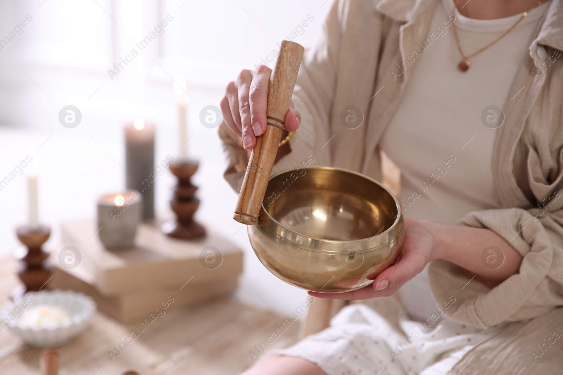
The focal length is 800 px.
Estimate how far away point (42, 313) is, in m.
1.064
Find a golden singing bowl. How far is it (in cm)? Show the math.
Location: (327, 228)
Opposite edges: (248, 226), (401, 231)
Apparent size = √((401 − 248)² + (231 − 226)²) = 153 px
Physical size ≈ 15.7 cm
Distance from the camera = focal length × physical size ÷ apparent size = 800 × 15.7 ÷ 153 = 82.1 cm
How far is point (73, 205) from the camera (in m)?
1.588
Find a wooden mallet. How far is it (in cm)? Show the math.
Location: (271, 133)
Opposite edges: (244, 222), (293, 42)
Apparent size = √((293 − 244)² + (222 − 42)²) = 187 px
Physical size ≈ 18.2 cm
Distance from the camera = focal length × physical size ÷ apparent size = 800 × 18.2 ÷ 187 = 77.9 cm
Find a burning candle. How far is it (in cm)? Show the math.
Location: (140, 163)
Opposite edges: (136, 119), (146, 219)
Apparent size = √((146 − 136)² + (219 − 119)²) = 100 px
Physical size ≈ 15.4 cm
Distance from the camera = focal length × physical size ÷ apparent size = 800 × 15.4 ÷ 100 = 123.2 cm
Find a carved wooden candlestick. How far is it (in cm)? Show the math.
Location: (184, 203)
Opposite edges: (184, 160), (184, 239)
Apparent size = 239 − 160 = 79 px
Physical size ≈ 12.0 cm
Distance from the camera = focal length × physical size ÷ apparent size = 800 × 12.0 ÷ 79 = 121.5 cm
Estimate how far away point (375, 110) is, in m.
0.978
